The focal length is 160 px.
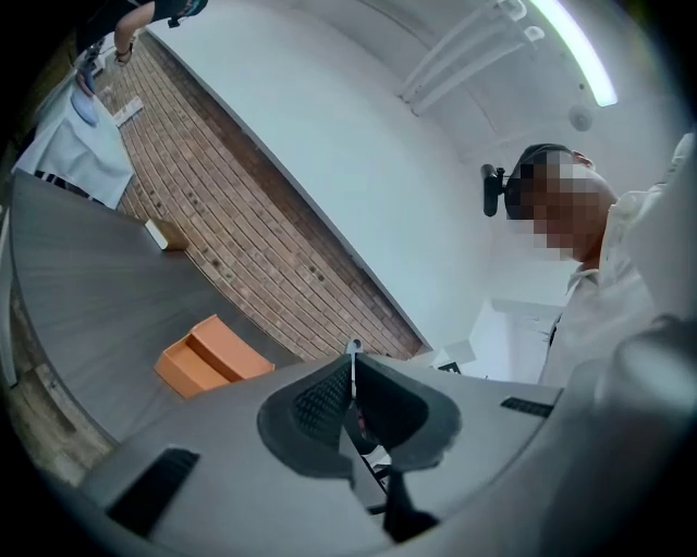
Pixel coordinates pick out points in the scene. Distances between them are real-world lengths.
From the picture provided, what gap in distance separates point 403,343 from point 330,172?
127.2 cm

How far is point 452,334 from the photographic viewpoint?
114.1 centimetres

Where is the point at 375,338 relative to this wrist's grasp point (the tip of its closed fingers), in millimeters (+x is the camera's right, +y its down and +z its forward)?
(171, 380, 983)

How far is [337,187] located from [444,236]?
88.9 centimetres

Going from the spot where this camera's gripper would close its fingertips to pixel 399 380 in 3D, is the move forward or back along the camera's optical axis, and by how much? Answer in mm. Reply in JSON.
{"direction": "back", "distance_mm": 39}

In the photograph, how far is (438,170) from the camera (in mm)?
1117

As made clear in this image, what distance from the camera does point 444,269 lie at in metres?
1.161

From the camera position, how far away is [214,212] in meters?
0.658

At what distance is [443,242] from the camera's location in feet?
3.750

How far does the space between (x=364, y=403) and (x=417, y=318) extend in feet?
3.622

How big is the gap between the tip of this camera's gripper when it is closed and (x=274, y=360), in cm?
68.8

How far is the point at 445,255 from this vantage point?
1159 mm

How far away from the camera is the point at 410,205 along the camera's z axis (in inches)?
38.98

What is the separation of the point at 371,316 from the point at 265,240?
78.7 cm

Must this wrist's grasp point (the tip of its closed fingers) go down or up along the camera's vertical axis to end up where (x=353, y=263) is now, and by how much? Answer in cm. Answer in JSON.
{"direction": "up", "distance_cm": 13.1}

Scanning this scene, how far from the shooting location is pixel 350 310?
1.001 m

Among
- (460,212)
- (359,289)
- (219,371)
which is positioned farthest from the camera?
(460,212)

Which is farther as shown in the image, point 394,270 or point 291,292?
point 394,270

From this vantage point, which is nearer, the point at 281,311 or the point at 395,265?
the point at 281,311

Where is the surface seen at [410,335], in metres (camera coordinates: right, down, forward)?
(0.487, 0.476, 1.237)

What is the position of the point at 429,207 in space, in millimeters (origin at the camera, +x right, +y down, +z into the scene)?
(579, -503, 1070)

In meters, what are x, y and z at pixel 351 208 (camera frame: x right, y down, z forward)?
(0.010, -0.361, 0.829)

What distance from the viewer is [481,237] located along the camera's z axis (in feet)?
4.715

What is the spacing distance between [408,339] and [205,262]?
1444 mm

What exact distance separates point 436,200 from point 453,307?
875 millimetres

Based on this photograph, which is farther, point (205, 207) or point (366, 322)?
point (366, 322)

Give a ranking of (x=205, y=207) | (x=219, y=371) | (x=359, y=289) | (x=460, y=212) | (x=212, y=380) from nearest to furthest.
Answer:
1. (x=212, y=380)
2. (x=219, y=371)
3. (x=205, y=207)
4. (x=359, y=289)
5. (x=460, y=212)
